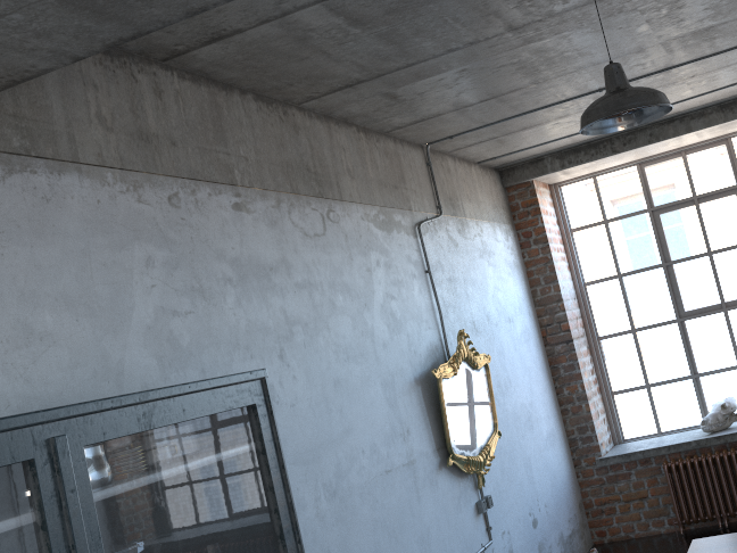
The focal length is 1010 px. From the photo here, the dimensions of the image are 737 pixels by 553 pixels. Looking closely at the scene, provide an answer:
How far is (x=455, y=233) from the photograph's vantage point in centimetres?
849

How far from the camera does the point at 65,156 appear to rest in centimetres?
420

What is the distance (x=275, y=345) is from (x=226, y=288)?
47 cm

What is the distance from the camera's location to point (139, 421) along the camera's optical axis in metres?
3.28

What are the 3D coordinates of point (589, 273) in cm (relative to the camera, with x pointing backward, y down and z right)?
(-1077, -3, 239)

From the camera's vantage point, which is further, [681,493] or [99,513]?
[681,493]

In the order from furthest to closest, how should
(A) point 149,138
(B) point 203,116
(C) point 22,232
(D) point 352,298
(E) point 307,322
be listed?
(D) point 352,298 > (E) point 307,322 > (B) point 203,116 > (A) point 149,138 > (C) point 22,232

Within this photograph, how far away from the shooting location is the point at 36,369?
12.4 ft

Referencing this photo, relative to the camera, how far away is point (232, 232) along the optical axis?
5.23 meters

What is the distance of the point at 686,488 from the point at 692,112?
11.8 feet

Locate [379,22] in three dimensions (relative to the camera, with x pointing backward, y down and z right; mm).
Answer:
(-5108, -1294, 55)

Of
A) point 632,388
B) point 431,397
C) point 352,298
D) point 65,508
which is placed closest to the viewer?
point 65,508

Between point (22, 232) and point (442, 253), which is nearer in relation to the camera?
point (22, 232)

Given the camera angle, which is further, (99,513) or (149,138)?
(149,138)

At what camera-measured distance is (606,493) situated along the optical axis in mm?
9942

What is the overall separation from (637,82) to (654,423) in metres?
4.24

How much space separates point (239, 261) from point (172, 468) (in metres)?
1.95

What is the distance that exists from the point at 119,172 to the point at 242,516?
1.67 meters

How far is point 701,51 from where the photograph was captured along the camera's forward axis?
23.6 ft

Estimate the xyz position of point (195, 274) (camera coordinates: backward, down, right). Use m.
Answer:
(-4.83, -0.01, -0.81)

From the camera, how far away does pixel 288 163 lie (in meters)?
6.00

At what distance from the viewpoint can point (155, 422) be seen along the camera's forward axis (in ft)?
11.0

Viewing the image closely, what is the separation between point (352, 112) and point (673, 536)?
5.41 meters
